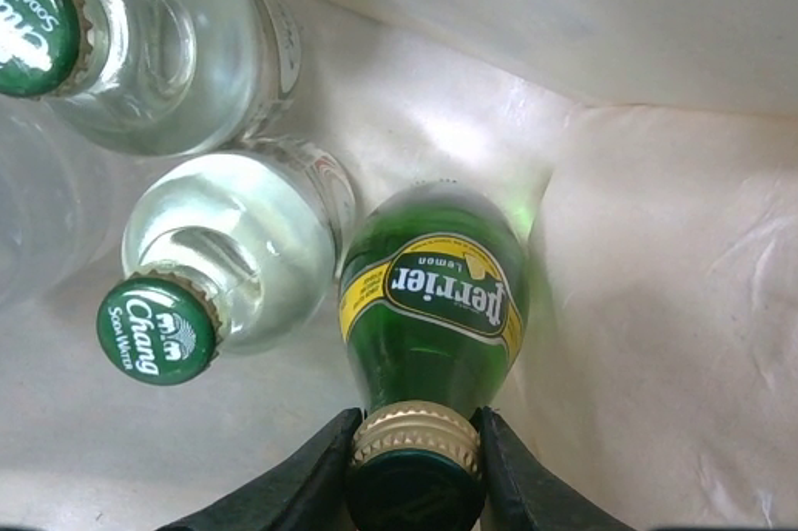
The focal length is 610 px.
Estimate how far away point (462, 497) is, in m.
0.090
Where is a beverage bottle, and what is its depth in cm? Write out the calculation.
Pixel: (232, 240)
Edges: (126, 227), (323, 296)
Apparent size = sqrt((323 - 126)**2 + (296 - 227)**2) = 209 px
Actual size ~ 6.1 cm
Depth = focal length * actual size / apparent size = 610 * 6.1 / 209 = 17.8 cm
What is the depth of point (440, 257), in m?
0.175
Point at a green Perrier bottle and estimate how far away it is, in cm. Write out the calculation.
Pixel: (434, 289)
Edges: (354, 368), (508, 368)
Apparent size = 508 - 354 = 154 px
Actual size ~ 4.3 cm
Depth = focal length * actual size / apparent size = 610 * 4.3 / 154 = 17.0 cm
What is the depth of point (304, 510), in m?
0.086
